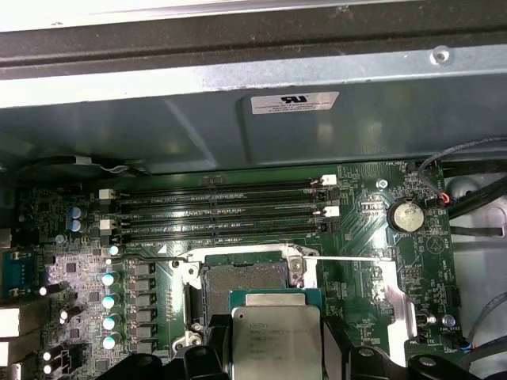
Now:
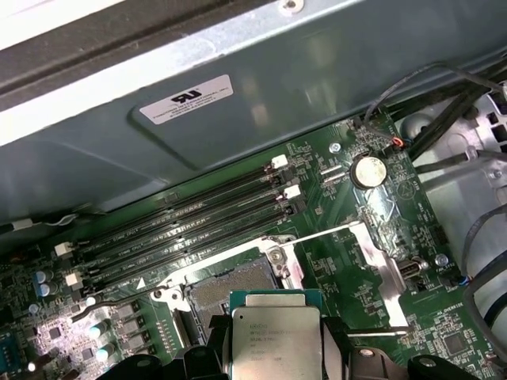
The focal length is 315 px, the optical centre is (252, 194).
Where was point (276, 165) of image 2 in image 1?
[324, 182]
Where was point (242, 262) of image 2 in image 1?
[262, 260]
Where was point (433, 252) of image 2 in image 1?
[443, 311]
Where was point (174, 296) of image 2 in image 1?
[191, 271]
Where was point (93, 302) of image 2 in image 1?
[116, 251]
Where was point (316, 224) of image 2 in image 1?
[342, 248]
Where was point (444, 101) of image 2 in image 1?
[496, 174]
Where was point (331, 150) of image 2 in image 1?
[377, 185]
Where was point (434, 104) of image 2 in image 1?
[486, 173]
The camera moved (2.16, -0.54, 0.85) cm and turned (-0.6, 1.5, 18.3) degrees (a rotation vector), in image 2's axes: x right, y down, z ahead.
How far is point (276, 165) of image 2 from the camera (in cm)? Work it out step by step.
Same point in image 1: (324, 182)
Lens distortion: small
With the camera's turn undone = (324, 182) rotated by (0.6, -1.5, -18.3) degrees = (308, 158)
Parallax in x = 308 - 276 = 32 px
Pixels from centre = 308 - 252 = 56 px
Depth = (focal length * move right - pixels from centre * move ahead) / parallax = (315 * 2.16 - 56 * 0.85) / 32 = (680.4 - 47.6) / 32 = 632.8 / 32 = 19.8 cm
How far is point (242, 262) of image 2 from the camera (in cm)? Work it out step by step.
Same point in image 1: (262, 260)
Lens distortion: small
With the camera's turn undone = (262, 260) rotated by (0.6, -1.5, -18.3) degrees = (274, 251)
Parallax in x = 274 - 242 = 32 px
Pixels from centre = 274 - 252 = 22 px
Depth = (focal length * move right - pixels from centre * move ahead) / parallax = (315 * 2.16 - 22 * 0.85) / 32 = (680.4 - 18.7) / 32 = 661.7 / 32 = 20.7 cm
